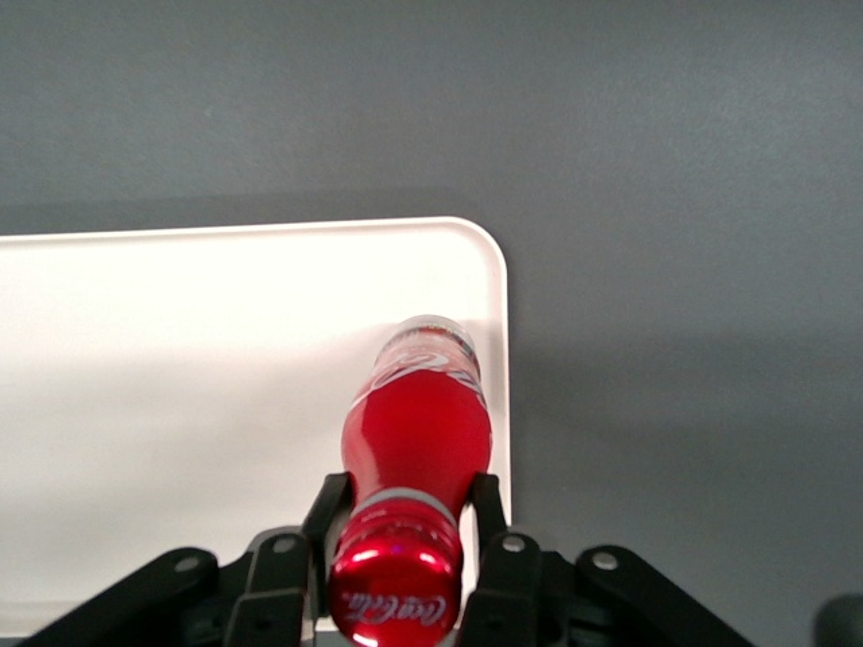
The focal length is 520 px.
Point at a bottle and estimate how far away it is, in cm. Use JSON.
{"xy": [418, 425], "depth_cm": 15.2}
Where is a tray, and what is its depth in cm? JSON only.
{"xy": [184, 367], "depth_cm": 32.7}
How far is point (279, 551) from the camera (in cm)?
10.8
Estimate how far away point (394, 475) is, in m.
0.134
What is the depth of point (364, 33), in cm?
29.5
